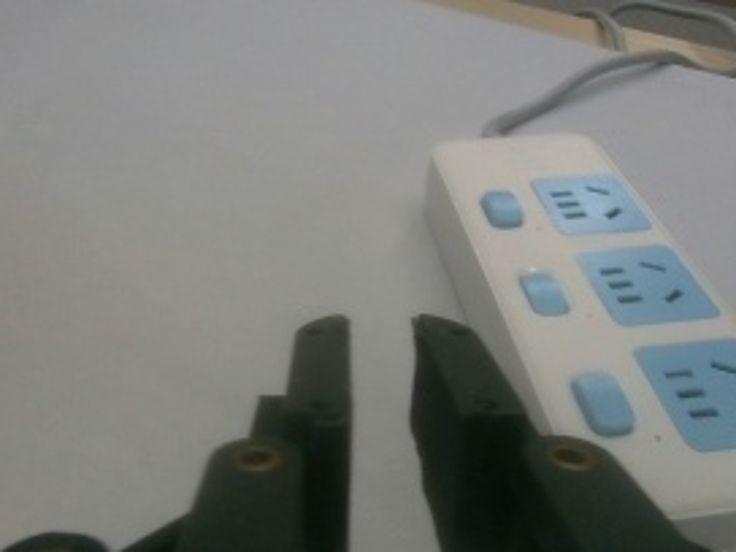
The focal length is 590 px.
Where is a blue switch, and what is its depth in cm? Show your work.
Position in the image: (602, 401)
Endpoints: (588, 373), (618, 434)
Size in the image = √((618 - 588)² + (434 - 373)²) = 68 px
Physical size ≈ 1.8 cm
Depth = focal length · physical size / size in the image = 590 · 1.8 / 68 = 15.6 cm
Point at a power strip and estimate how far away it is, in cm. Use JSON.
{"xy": [634, 363], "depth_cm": 16.3}
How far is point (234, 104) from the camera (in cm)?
31.5
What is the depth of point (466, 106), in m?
0.315
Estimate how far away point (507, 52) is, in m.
0.360
